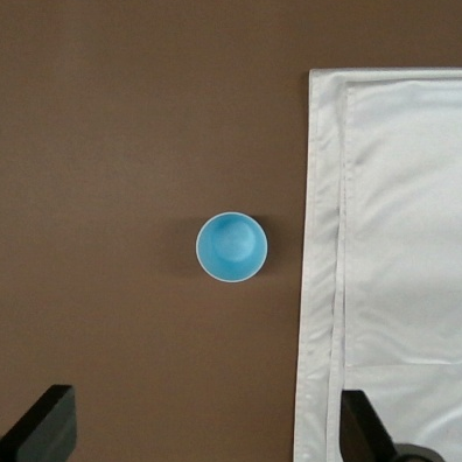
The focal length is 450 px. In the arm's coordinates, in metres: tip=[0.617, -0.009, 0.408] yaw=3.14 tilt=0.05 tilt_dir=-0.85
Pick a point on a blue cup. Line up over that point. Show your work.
Blue cup: at (231, 240)
Spot straight below the gripper: (238, 281)
Error right in the picture ≈ -0.011 m
Error up in the picture ≈ 0.040 m
Picture right, in the arm's axes = (cos(yaw), sin(yaw)) = (cos(3.14), sin(3.14)) = (-1.000, 0.002)
Picture up, in the arm's axes = (-sin(yaw), cos(yaw)) = (-0.002, -1.000)
Move = error right × picture right + error up × picture up = -0.011 × (-1.000, 0.002) + 0.040 × (-0.002, -1.000) = (0.011, -0.040) m
Goal = tip + move = (0.617, -0.009) + (0.011, -0.040) = (0.628, -0.049) m
Distance to move = √(0.011² + (-0.040)²) = 0.041 m
Already lined up (within 0.02 m)? 0.041 ≥ 0.02, so no
